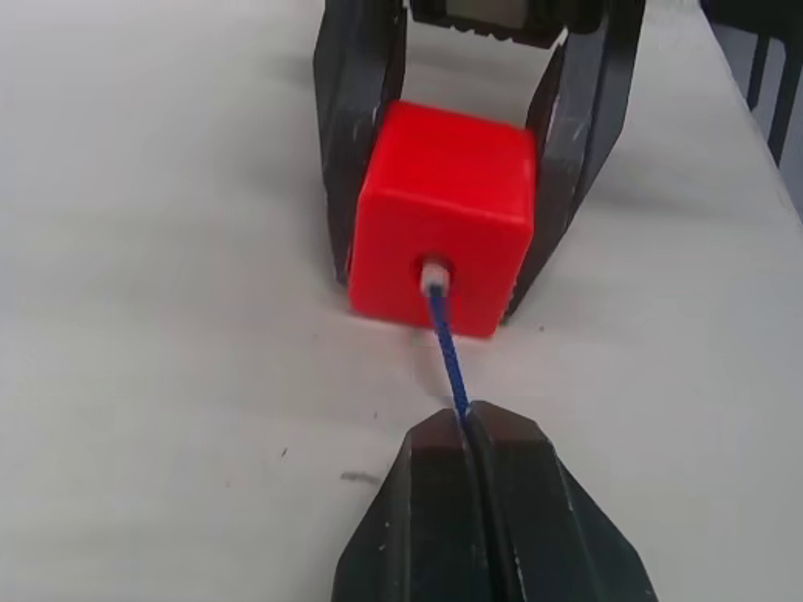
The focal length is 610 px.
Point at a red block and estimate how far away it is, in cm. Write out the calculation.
Pixel: (447, 194)
Endpoints: (359, 203), (529, 239)
Span in the image = sqrt((529 - 359)^2 + (239 - 203)^2) = 174 px
Real span: about 2.8 cm
Distance = focal length * real span / span in the image = 610 * 2.8 / 174 = 9.8 cm
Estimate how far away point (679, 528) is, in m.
0.099
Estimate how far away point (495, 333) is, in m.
0.119
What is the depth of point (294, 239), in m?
0.127
